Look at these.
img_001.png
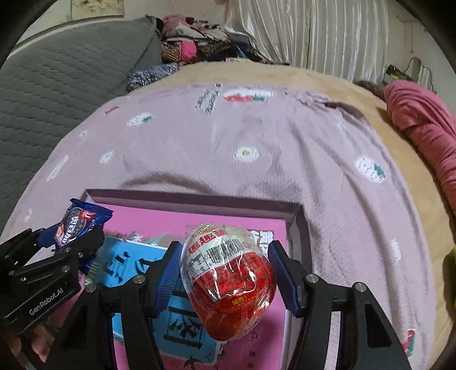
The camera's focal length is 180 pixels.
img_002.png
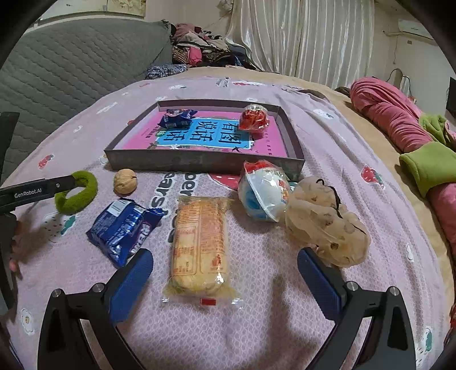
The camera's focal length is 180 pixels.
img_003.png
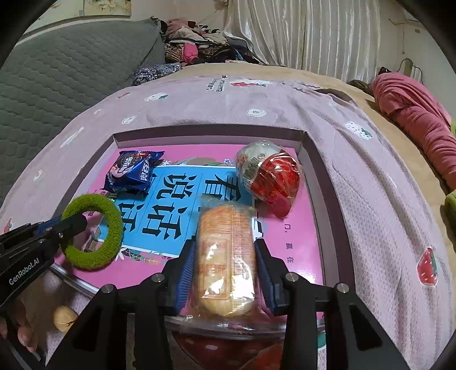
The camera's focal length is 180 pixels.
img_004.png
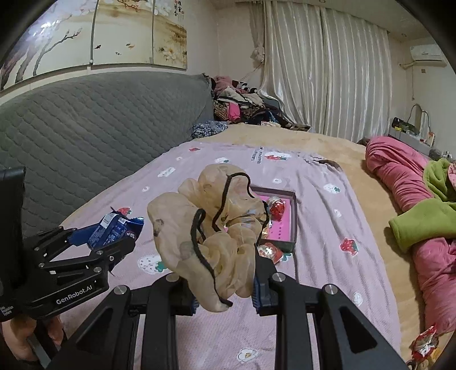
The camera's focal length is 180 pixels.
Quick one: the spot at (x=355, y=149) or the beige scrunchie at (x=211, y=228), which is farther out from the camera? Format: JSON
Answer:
{"estimate": "spot at (x=355, y=149)"}
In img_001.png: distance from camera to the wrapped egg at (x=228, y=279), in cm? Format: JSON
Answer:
{"estimate_cm": 8.0}
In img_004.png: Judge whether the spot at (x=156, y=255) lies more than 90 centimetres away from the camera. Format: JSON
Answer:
{"estimate": false}
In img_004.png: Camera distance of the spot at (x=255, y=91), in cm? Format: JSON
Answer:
{"estimate_cm": 217.9}
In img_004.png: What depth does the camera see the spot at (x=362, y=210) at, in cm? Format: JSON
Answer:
{"estimate_cm": 49.1}
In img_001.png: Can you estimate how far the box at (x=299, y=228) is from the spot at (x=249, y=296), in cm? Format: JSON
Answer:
{"estimate_cm": 11.3}
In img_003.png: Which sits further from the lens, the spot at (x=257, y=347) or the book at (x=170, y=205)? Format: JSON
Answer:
{"estimate": "book at (x=170, y=205)"}
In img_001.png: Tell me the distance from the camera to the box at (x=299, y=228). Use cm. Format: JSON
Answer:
{"estimate_cm": 16.8}
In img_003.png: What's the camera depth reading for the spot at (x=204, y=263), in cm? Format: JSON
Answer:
{"estimate_cm": 10.5}
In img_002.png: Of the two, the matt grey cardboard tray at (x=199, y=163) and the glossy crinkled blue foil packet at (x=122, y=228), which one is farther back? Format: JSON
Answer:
{"estimate": "matt grey cardboard tray"}
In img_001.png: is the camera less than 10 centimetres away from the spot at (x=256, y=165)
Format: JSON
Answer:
{"estimate": false}
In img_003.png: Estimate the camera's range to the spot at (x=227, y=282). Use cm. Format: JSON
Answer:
{"estimate_cm": 9.7}
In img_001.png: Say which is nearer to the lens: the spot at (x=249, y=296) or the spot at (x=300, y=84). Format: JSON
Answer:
{"estimate": "spot at (x=249, y=296)"}
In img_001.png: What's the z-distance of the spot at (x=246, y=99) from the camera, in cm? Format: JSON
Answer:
{"estimate_cm": 40.2}
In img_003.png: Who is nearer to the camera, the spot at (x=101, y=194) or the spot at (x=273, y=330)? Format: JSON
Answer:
{"estimate": "spot at (x=273, y=330)"}
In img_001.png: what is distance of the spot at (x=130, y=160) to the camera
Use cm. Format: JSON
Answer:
{"estimate_cm": 26.8}
